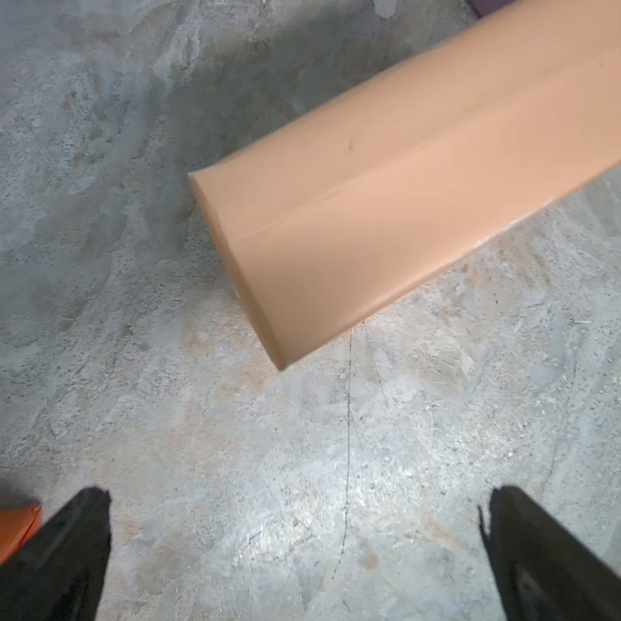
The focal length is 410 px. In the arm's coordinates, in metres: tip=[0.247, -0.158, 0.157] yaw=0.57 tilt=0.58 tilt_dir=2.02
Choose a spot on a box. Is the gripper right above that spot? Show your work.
Box: at (373, 191)
Going straight down, the gripper lands at: (279, 389)
Error right in the image: about 0.025 m
Error up in the image: about 0.074 m
Image right, in the arm's axes = (cos(yaw), sin(yaw)) = (cos(0.57), sin(0.57)) = (0.842, 0.540)
Image up, in the arm's axes = (-sin(yaw), cos(yaw)) = (-0.540, 0.842)
Move = error right * image right + error up * image up = 0.025 * (0.842, 0.540) + 0.074 * (-0.540, 0.842) = (-0.019, 0.076) m
Target = tip + move = (0.247, -0.158) + (-0.019, 0.076) = (0.228, -0.082) m
Distance to move = sqrt((-0.019)^2 + 0.076^2) = 0.078 m
Lined up (within 0.02 m)? 0.078 >= 0.02, so no
